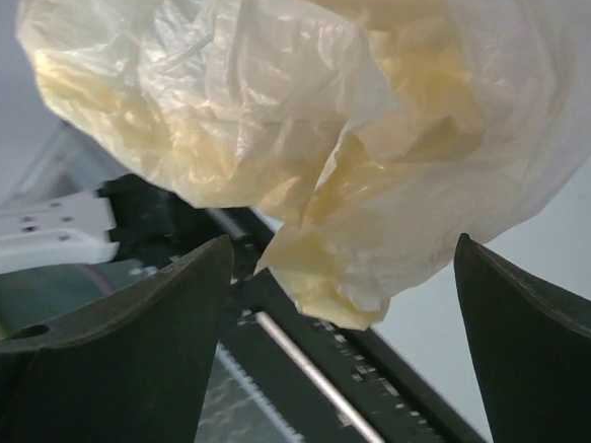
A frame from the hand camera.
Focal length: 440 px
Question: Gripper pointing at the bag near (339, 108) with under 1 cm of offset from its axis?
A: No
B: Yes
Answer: A

